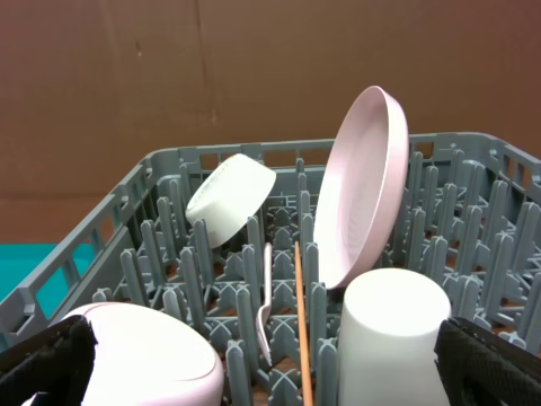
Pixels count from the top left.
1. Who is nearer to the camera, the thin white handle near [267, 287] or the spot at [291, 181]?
the thin white handle near [267, 287]
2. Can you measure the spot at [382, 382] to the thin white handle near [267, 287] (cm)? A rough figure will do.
17 cm
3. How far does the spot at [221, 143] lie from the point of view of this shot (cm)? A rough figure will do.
61 cm
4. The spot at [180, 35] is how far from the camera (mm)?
538 mm
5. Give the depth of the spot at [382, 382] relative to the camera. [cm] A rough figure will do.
19 cm
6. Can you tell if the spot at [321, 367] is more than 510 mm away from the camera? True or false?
false
